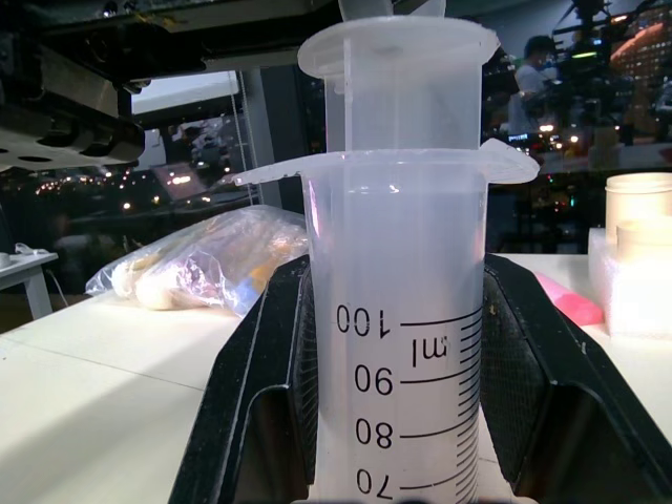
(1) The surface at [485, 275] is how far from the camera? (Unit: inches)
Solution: Approximately 3.1 inches.
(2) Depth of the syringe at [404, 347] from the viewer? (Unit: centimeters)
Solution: Approximately 7.0 centimeters.
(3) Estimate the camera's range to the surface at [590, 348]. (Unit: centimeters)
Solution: Approximately 6.2 centimeters.
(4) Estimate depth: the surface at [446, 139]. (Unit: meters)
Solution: Approximately 0.073 meters.
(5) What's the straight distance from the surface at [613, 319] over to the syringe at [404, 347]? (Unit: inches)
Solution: Approximately 13.5 inches.
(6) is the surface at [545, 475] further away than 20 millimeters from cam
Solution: Yes.
